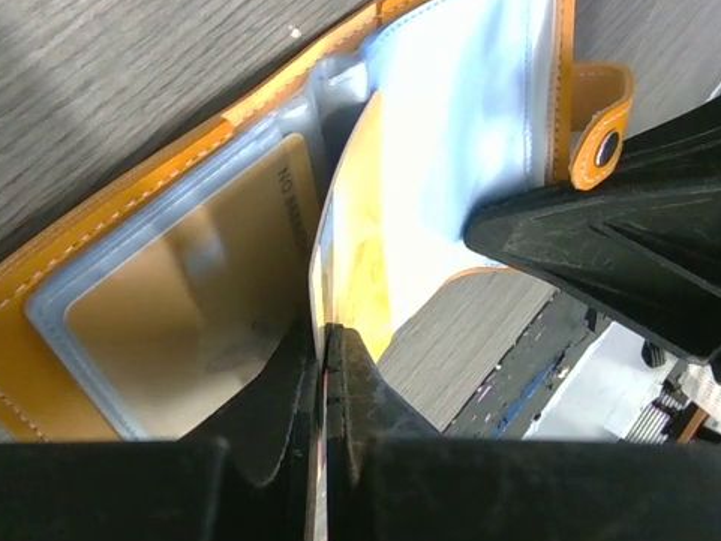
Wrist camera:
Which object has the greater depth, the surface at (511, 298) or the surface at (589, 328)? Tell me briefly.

That would be the surface at (589, 328).

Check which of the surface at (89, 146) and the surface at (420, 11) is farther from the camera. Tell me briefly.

Looks like the surface at (420, 11).

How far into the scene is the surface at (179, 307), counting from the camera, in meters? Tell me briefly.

Approximately 0.123 meters.

